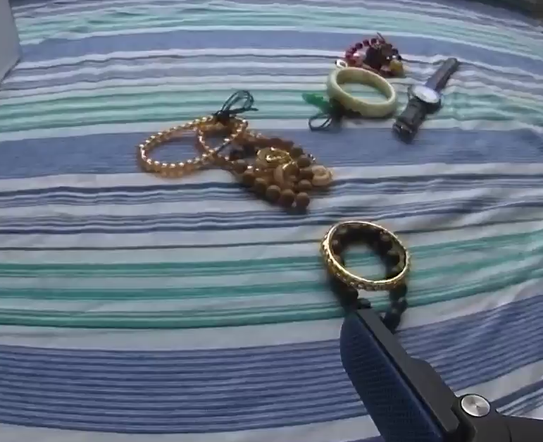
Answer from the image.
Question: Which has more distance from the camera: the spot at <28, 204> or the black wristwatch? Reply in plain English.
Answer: Of the black wristwatch and the spot at <28, 204>, the one with the larger depth is the black wristwatch.

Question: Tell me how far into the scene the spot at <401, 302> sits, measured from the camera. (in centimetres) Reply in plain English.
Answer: The scene depth at the spot at <401, 302> is 29.6 centimeters.

